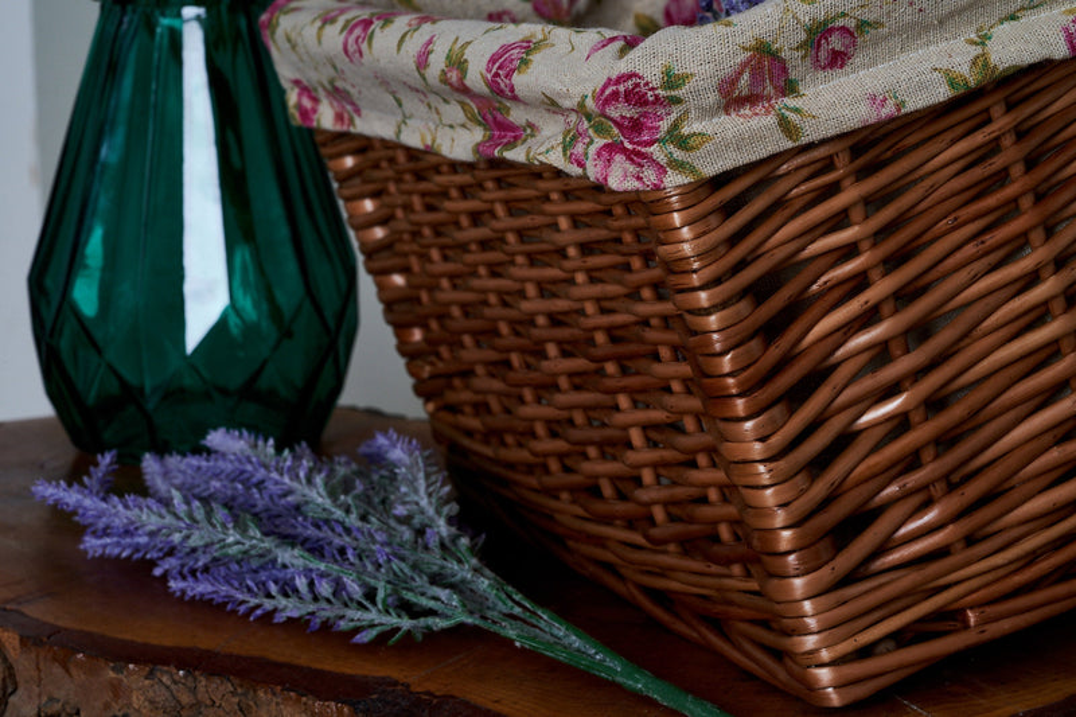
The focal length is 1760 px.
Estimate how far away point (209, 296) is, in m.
0.83
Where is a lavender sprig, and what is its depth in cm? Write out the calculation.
Location: (324, 549)
Edge pixels: (39, 484), (717, 710)
Apparent span = √((717 − 39)² + (710 − 484)²) = 715 px
Actual span ≈ 28.0 cm
Distance from the camera = focal length × actual span / apparent span = 1760 × 28.0 / 715 = 68.9 cm
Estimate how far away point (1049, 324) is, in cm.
56.9
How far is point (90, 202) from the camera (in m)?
0.84
